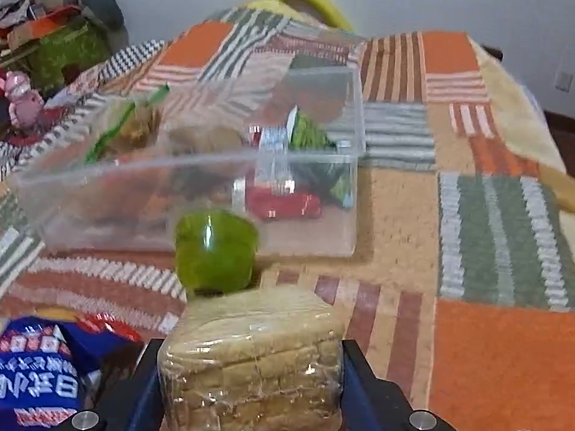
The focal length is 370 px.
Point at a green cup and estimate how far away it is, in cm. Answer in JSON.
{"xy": [216, 261], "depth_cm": 19.0}
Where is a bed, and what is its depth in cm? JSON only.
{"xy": [524, 360], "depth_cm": 14.3}
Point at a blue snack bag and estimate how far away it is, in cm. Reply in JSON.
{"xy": [20, 384], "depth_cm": 12.7}
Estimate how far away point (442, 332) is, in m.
0.17
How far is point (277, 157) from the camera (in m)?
0.18
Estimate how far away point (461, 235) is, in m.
0.21
